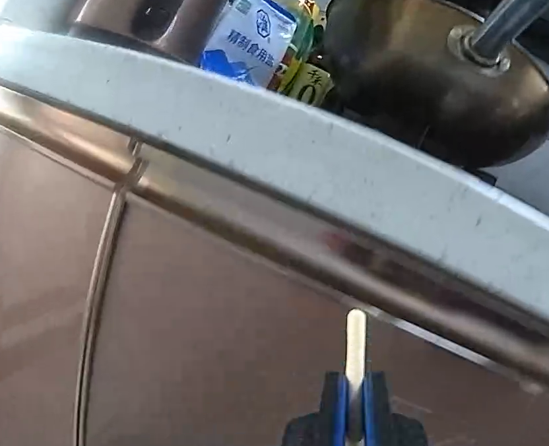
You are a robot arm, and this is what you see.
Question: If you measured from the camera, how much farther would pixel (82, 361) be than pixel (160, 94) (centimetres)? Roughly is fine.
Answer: 4

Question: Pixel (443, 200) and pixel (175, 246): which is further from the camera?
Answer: pixel (175, 246)

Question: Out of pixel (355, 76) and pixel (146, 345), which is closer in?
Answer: pixel (146, 345)

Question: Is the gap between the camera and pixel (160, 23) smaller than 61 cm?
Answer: yes

